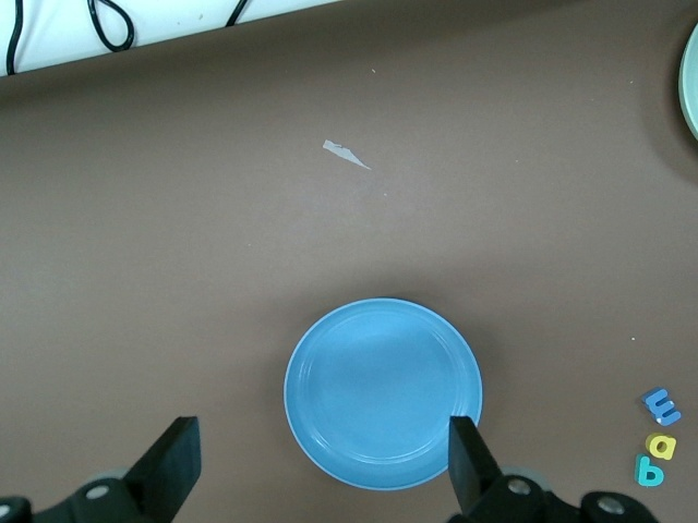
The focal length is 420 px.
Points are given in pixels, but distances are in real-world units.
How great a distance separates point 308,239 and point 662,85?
1.272ft

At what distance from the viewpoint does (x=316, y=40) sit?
42.7 centimetres

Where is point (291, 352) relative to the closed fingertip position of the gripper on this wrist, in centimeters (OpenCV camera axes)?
(-5.4, 2.9, 28.3)

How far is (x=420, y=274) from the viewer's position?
43.8cm

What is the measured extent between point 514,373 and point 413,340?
112mm

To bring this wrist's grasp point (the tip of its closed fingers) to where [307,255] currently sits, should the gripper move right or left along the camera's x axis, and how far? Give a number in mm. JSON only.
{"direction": "left", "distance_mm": 37}

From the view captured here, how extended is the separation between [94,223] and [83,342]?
0.424 ft

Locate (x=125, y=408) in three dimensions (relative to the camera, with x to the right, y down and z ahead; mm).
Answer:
(-247, 155, 457)

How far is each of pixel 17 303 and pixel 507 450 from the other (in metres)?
0.55

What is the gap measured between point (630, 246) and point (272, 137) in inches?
15.16

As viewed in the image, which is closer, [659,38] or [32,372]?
[659,38]

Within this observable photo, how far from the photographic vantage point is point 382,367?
439 mm

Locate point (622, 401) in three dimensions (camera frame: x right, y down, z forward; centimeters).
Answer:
(28.3, 14.2, 43.9)

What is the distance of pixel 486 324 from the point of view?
0.44 meters

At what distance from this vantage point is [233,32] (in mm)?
429

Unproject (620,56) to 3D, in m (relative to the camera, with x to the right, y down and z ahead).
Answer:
(0.267, -0.210, 0.418)

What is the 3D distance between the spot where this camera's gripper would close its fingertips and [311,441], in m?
0.30

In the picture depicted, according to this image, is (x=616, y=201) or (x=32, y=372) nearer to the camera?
(x=616, y=201)

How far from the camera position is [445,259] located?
0.44 metres

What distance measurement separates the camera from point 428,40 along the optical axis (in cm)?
42.4

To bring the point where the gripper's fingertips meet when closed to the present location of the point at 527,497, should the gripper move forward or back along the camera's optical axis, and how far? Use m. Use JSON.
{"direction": "back", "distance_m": 0.065}

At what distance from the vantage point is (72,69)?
1.432ft

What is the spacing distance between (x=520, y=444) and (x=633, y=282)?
0.671 ft

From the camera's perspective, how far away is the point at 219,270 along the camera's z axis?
445 mm
